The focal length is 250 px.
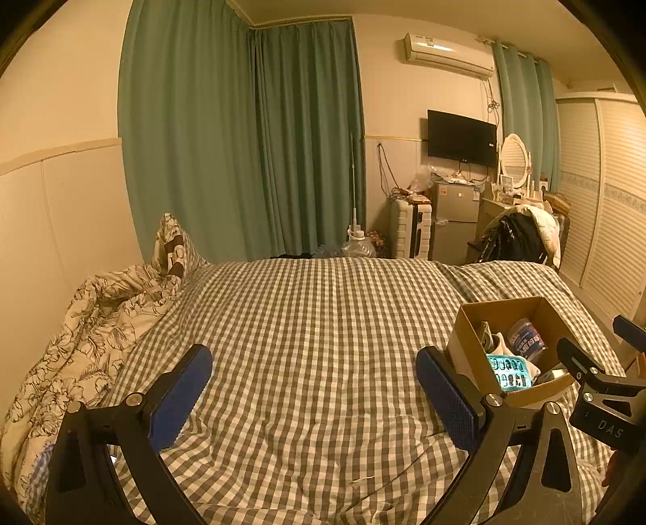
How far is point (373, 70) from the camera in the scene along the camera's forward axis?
1596mm

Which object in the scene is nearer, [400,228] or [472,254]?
[472,254]

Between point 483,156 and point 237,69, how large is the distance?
2240mm

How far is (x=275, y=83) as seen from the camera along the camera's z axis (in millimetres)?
1769

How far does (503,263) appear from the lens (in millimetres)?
638

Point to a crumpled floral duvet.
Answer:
(93, 323)

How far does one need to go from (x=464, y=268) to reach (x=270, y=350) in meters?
0.60

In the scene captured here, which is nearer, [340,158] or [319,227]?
[340,158]

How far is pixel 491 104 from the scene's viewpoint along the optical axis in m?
1.48

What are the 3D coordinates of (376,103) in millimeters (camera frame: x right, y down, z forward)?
(552, -1519, 1752)

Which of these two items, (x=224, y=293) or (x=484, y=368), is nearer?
(x=484, y=368)

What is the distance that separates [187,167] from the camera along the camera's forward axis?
1.03 metres

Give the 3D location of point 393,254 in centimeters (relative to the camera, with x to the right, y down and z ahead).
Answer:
(65.0, -18.1, 195.4)

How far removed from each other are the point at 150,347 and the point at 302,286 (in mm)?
393

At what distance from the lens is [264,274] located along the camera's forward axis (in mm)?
700

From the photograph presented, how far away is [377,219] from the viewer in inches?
86.90

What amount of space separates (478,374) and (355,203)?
2125mm

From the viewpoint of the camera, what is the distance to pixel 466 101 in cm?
153.1
